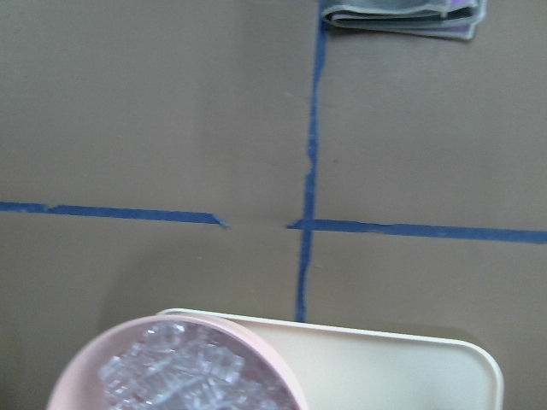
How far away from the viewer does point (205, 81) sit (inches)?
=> Approx. 14.9 inches.
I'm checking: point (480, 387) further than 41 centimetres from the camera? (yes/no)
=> No.
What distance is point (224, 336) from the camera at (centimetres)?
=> Approx. 30.6 centimetres.
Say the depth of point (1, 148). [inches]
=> Approx. 16.4 inches.
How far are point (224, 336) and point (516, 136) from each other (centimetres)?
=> Approx. 28.9 centimetres.
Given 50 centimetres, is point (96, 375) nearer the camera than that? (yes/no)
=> Yes.
